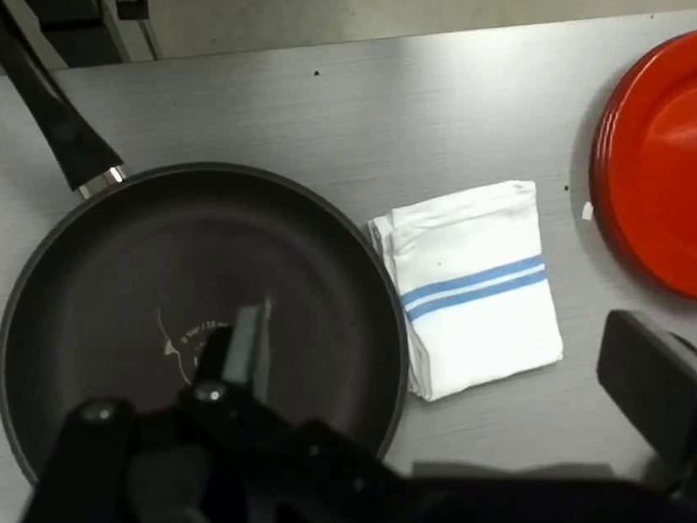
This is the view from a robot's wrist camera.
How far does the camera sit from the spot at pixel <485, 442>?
56.9 centimetres.

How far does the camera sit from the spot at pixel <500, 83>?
55.6 centimetres.

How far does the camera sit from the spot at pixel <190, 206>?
49.3 centimetres.

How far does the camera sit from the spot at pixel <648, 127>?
56.8 centimetres.

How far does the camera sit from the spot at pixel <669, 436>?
13.6 centimetres.

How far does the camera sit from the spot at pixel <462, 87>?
55.0 centimetres.

